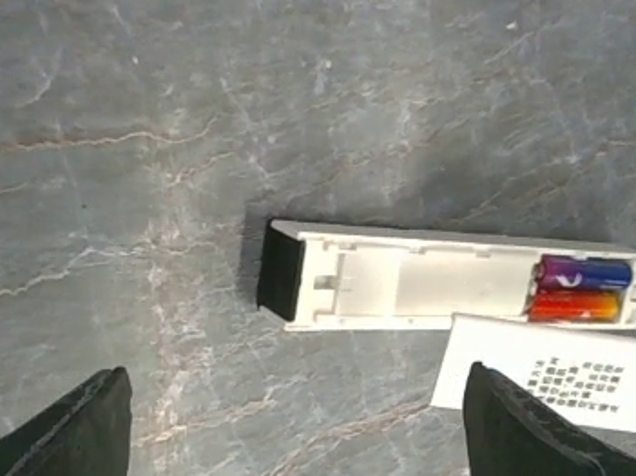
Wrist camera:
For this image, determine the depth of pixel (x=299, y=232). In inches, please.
8.7 inches
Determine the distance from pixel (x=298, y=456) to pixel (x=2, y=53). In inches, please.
6.1 inches
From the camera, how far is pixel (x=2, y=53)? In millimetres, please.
195 millimetres
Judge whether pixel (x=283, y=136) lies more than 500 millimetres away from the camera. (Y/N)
N
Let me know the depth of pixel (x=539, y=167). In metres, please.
0.284 metres
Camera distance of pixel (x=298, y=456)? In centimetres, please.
26.2 centimetres
